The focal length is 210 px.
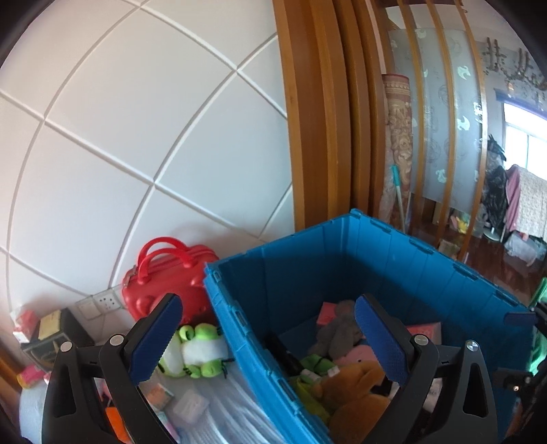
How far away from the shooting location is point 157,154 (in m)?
0.491

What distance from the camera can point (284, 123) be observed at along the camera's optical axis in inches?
26.50

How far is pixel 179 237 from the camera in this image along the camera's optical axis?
0.617 meters

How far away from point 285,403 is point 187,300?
40.7cm

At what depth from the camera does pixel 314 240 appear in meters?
0.503

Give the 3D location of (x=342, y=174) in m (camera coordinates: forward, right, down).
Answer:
(0.696, 0.256, -0.210)

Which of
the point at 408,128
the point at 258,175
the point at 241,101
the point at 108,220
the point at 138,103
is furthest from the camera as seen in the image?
the point at 408,128

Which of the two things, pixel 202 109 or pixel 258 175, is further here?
pixel 258 175

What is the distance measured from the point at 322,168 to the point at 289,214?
0.235 metres

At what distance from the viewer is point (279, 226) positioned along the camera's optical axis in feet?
2.722

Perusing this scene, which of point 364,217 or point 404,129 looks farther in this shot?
point 404,129

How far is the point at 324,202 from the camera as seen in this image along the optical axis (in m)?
0.752

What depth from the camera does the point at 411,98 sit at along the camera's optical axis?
2.831ft

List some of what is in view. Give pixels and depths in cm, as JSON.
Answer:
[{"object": "white tiled wall", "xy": [136, 136], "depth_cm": 43.7}, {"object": "green frog plush", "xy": [198, 351], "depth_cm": 44.2}, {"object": "red mini suitcase", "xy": [164, 283], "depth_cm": 47.4}]

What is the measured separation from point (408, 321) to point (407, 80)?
1134 mm

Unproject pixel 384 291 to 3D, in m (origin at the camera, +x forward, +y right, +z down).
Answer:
(0.478, 0.298, 0.150)

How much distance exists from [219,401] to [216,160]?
66.7cm

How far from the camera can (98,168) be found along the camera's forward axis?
1.328 feet
